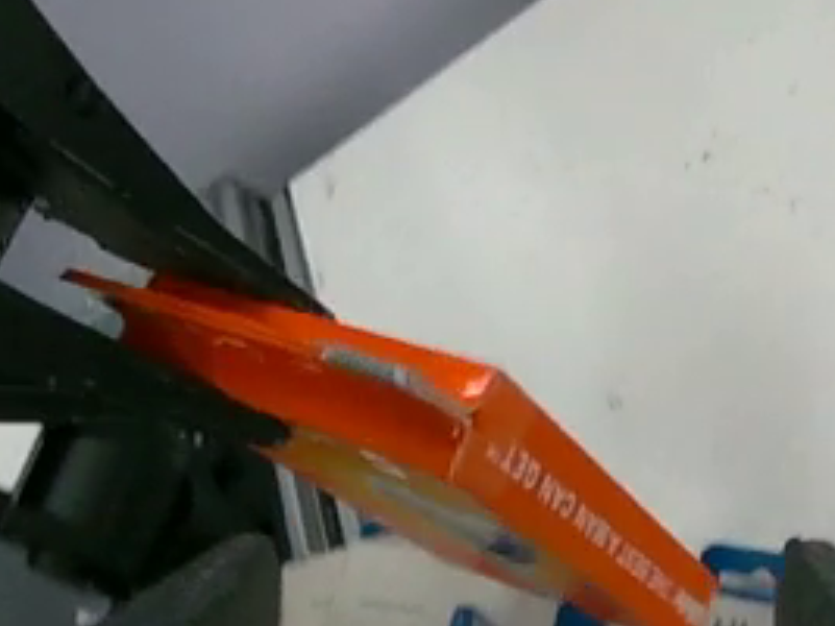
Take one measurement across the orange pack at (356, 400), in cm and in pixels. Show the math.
Actual span ≈ 16.2 cm
Edge pixels: (147, 286), (712, 595)
Apparent span = √((712 - 147)² + (595 - 286)²) = 644 px
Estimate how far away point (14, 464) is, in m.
0.520
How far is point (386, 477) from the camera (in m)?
0.267
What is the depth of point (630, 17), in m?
0.683
